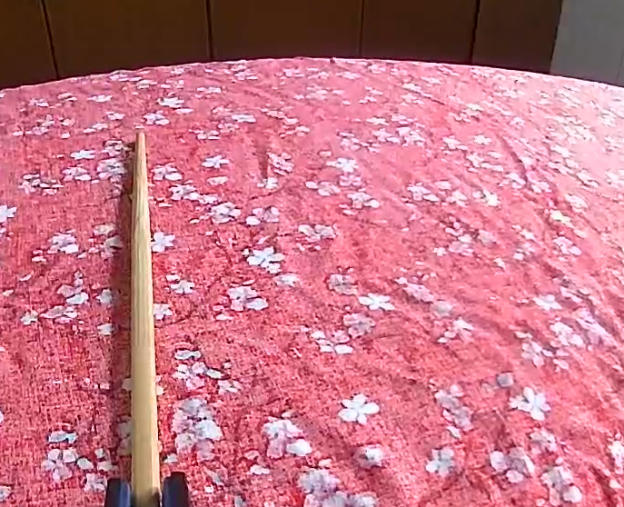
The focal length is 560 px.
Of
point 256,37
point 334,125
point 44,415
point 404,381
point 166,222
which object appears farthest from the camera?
point 256,37

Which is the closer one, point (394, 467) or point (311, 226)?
point (394, 467)

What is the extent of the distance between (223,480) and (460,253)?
0.415 feet

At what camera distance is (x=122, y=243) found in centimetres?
19.0

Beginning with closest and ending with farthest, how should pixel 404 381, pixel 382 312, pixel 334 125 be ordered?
pixel 404 381 → pixel 382 312 → pixel 334 125

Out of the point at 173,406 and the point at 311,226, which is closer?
the point at 173,406

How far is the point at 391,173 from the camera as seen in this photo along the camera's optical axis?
9.76 inches

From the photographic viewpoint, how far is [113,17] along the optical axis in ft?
3.902

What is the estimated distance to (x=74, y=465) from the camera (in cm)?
12.2

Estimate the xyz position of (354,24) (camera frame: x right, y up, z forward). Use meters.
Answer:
(0.148, 0.618, 1.446)

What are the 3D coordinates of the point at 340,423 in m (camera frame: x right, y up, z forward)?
(0.008, -0.044, 0.144)

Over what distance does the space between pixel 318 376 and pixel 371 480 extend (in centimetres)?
3.4

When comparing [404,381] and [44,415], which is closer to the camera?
[44,415]

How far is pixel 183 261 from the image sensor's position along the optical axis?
0.187 metres

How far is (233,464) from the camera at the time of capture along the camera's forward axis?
0.130 meters

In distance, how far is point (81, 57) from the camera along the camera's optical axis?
121.5 centimetres

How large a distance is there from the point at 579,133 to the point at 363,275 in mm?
230

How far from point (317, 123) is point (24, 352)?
0.600 ft

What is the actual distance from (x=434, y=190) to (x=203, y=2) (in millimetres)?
1202

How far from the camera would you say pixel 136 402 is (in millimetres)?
136

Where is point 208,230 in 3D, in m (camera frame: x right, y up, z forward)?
(-0.037, 0.008, 0.201)

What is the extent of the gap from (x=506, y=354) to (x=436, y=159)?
119mm

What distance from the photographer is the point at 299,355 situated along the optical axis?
0.527 feet
